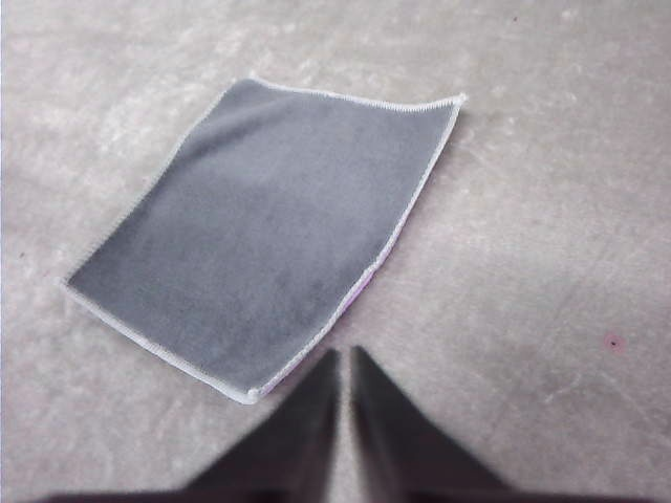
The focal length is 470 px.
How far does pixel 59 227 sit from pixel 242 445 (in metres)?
0.416

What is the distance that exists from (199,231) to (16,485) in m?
0.203

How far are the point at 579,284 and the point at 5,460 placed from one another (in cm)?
37.8

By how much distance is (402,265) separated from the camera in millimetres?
302

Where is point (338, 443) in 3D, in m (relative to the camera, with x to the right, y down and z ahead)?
(-0.003, 0.105, 0.257)

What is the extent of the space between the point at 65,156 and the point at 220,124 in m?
0.177

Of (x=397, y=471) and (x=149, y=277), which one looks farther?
(x=149, y=277)

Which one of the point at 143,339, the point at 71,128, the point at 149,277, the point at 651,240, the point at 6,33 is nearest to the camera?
the point at 651,240

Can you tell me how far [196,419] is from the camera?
0.946 feet

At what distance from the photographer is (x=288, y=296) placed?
1.029 feet

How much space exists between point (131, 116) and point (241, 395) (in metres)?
0.327

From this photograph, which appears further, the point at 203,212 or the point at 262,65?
the point at 262,65

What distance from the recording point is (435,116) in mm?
358

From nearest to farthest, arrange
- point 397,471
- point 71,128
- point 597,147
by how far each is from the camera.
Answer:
1. point 397,471
2. point 597,147
3. point 71,128

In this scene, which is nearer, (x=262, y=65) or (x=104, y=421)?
(x=104, y=421)

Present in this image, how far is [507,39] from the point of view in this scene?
37.8 cm

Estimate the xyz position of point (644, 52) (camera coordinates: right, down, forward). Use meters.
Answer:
(0.210, -0.139, 0.333)

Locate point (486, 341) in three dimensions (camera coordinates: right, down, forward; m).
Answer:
(0.079, 0.050, 0.263)

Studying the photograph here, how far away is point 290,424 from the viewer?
0.277 ft

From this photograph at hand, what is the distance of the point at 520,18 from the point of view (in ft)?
1.268

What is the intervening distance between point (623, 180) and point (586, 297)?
82 millimetres

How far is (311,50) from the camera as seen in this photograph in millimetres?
447

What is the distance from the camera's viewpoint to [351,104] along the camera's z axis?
1.288 ft
